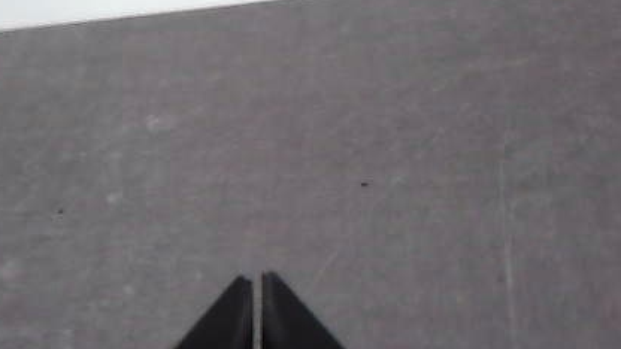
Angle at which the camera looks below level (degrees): 43
